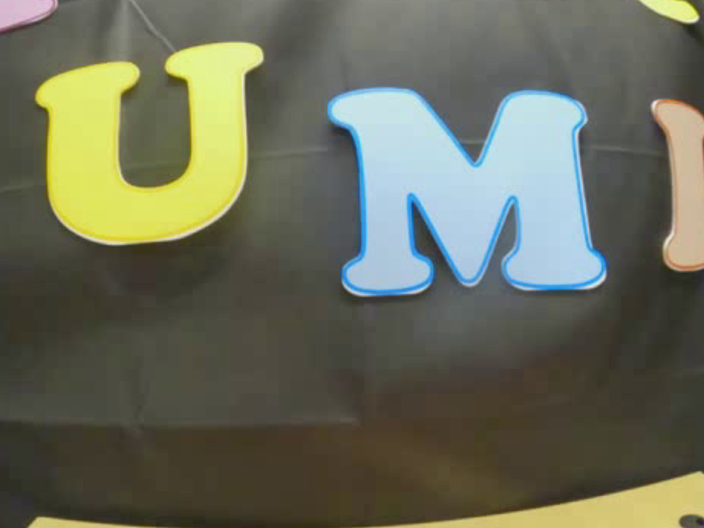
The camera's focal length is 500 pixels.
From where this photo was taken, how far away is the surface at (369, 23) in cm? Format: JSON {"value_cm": 76.8}
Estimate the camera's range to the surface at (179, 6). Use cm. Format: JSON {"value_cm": 78.1}
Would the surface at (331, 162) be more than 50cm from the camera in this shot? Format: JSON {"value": true}
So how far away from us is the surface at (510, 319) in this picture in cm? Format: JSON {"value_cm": 67.2}
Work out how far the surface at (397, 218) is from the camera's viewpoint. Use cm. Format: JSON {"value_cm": 69.4}
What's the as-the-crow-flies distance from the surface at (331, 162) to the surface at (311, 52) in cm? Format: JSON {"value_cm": 24.4}
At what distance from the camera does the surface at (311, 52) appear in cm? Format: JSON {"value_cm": 76.5}
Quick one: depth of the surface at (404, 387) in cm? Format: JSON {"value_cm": 65.1}
